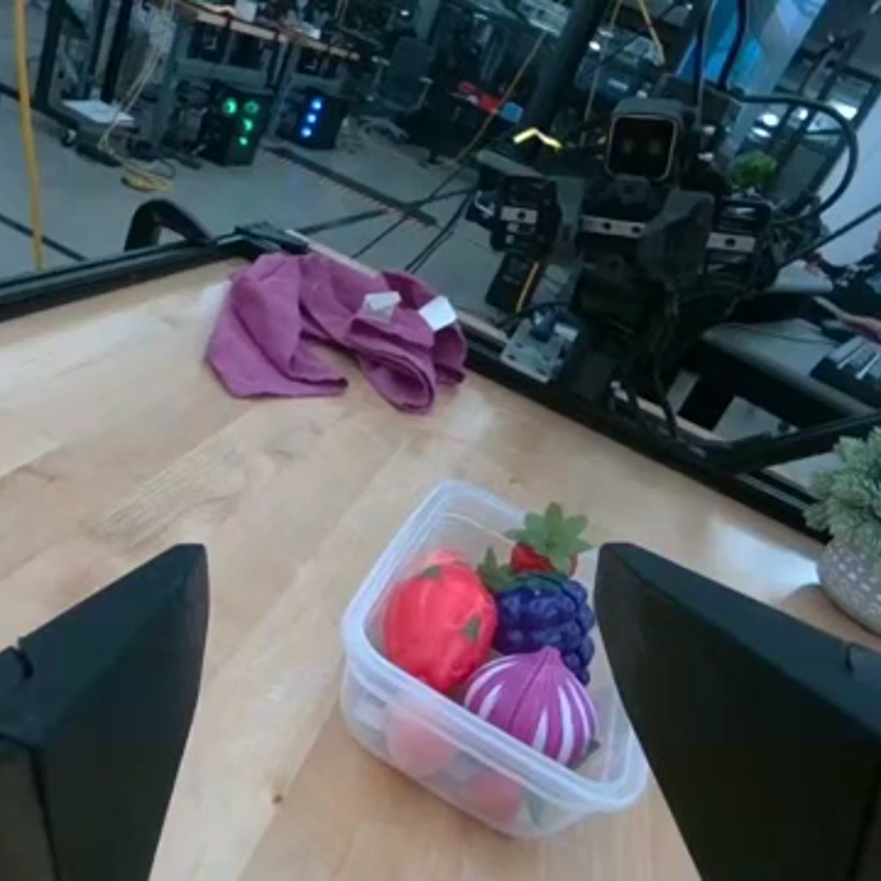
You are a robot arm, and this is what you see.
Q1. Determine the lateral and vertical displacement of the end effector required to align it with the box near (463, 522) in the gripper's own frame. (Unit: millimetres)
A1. 55 millimetres to the right, then 123 millimetres down

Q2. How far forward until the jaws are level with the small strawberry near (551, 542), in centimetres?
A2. roughly 24.6 centimetres

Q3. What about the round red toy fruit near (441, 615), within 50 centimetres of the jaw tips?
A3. yes

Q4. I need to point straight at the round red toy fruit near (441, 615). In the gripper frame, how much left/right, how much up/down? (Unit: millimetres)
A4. 33 millimetres to the right, then 124 millimetres down

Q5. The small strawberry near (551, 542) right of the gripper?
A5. yes

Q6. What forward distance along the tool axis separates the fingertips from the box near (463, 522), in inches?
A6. roughly 11.1 inches

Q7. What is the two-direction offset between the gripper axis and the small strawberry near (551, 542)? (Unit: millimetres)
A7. 92 millimetres to the right, then 117 millimetres down

